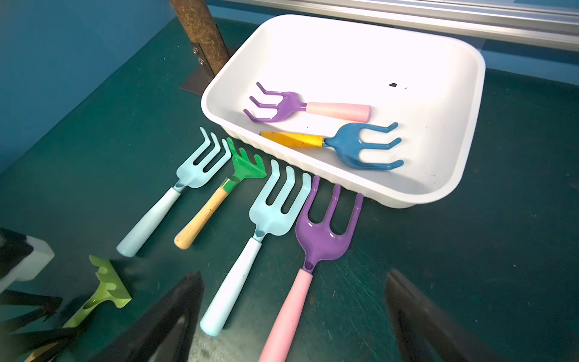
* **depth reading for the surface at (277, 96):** 39 cm
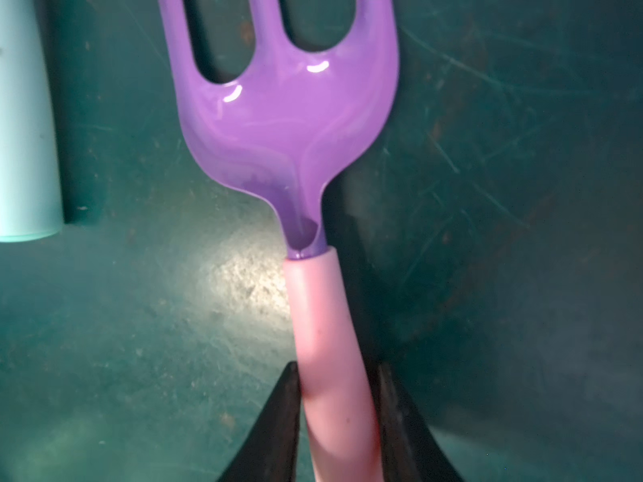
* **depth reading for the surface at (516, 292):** 8 cm
